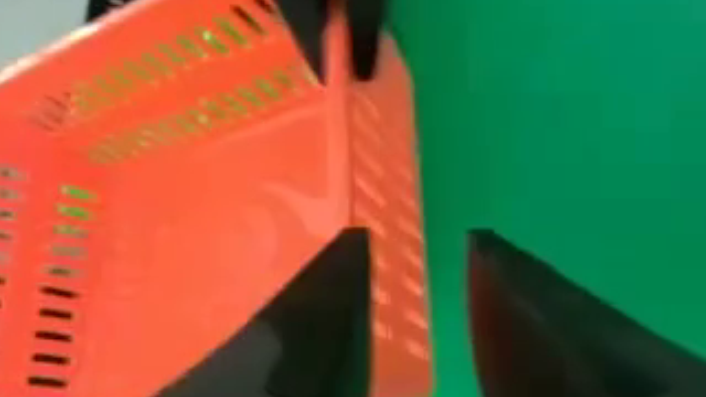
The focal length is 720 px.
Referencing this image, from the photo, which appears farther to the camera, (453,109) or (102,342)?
(453,109)

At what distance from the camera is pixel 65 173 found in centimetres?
25.4

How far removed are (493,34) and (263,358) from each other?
0.331 meters

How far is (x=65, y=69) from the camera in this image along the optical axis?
8.71 inches

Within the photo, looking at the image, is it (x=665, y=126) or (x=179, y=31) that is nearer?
(x=179, y=31)

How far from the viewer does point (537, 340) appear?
0.250 ft

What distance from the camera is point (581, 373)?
6.5 centimetres

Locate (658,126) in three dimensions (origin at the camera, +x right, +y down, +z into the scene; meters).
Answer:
(0.131, -0.031, 0.304)

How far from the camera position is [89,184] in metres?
0.259

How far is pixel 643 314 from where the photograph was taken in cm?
30.0

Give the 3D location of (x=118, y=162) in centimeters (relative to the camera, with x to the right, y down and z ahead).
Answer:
(-8.5, -1.3, 25.8)

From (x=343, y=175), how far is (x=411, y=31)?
0.941 ft

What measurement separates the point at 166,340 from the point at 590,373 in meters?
0.185

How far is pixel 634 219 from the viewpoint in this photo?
1.007ft

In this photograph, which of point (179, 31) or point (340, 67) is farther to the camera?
point (179, 31)

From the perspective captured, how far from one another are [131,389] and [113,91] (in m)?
0.095

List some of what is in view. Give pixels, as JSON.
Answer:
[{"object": "wall there", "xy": [396, 259]}]

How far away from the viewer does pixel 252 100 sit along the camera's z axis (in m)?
0.224
